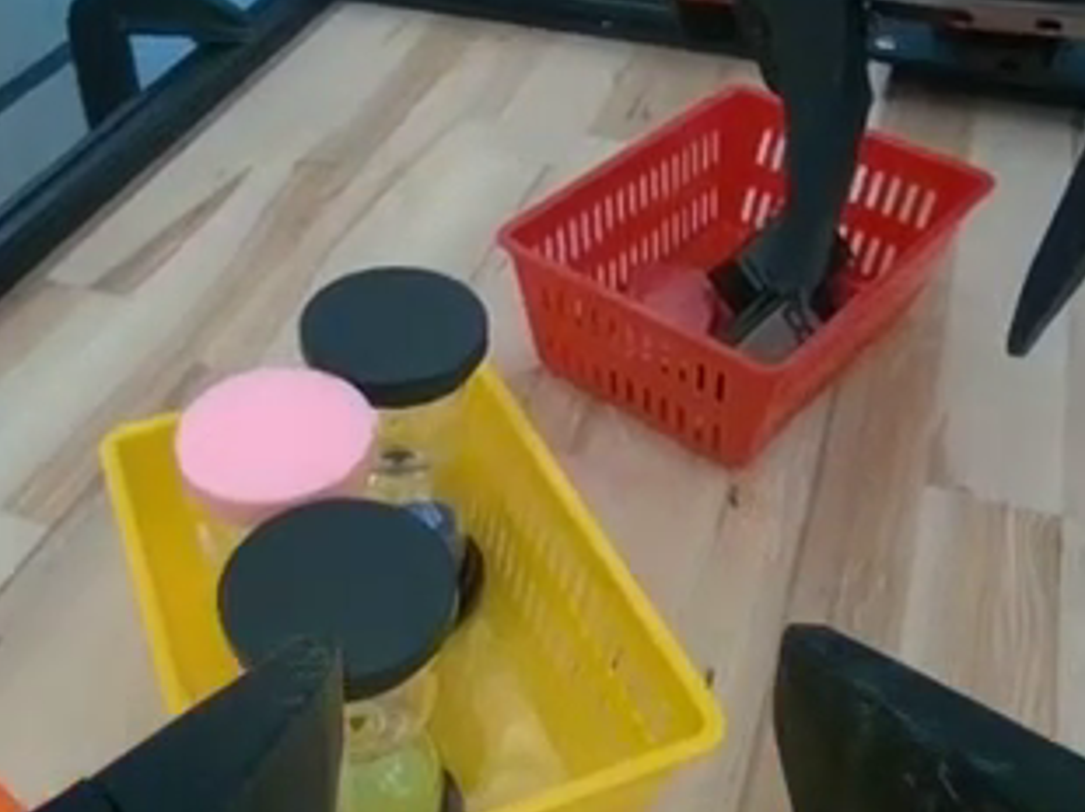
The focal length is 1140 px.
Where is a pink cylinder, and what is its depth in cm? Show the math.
Position in the image: (278, 428)
Endpoints: (180, 473), (367, 406)
Apparent span = sqrt((367 - 180)^2 + (473 - 406)^2) = 199 px
True span ≈ 4.4 cm
Distance from the camera = focal length * true span / apparent span = 1140 * 4.4 / 199 = 25.2 cm
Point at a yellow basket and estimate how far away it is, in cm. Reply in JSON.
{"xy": [575, 698], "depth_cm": 30.8}
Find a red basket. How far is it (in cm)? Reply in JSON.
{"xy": [666, 208], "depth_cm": 45.1}
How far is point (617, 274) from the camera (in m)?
0.442
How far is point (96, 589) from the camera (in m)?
0.352
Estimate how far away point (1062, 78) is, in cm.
54.9
